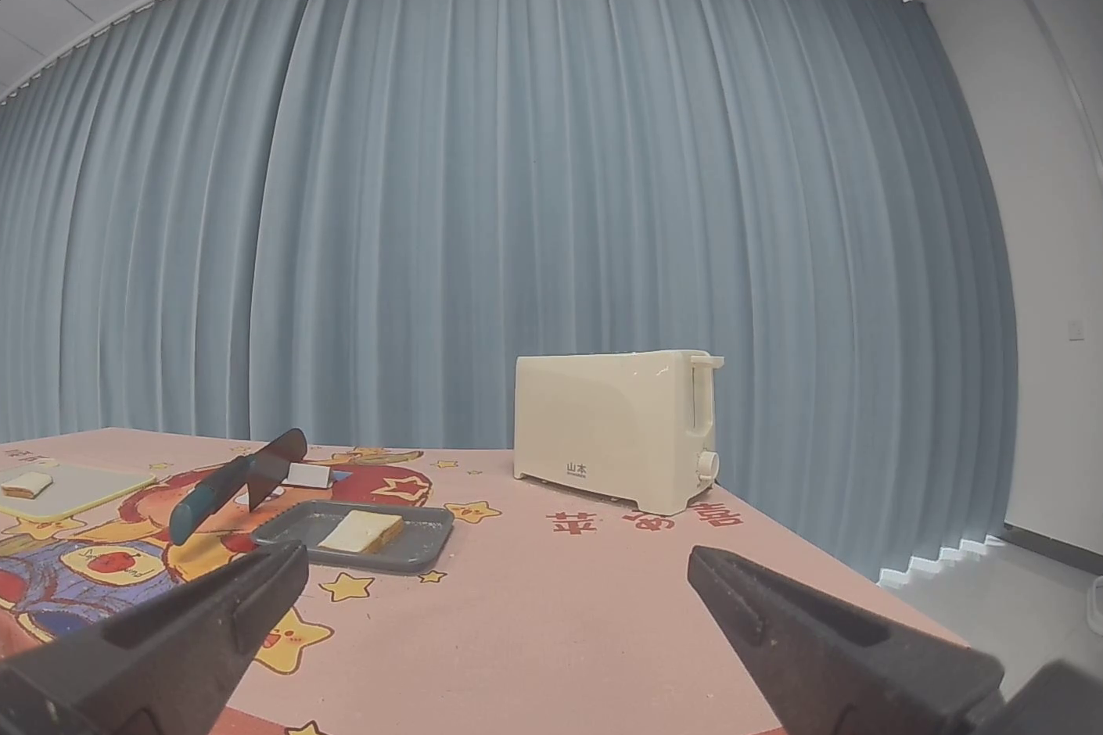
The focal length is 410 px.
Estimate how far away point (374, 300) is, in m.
1.205
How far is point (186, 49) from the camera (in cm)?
129.7
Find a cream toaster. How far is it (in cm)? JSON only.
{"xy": [623, 428], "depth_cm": 39.8}
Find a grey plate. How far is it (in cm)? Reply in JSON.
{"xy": [415, 549], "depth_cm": 29.8}
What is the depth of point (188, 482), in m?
0.432
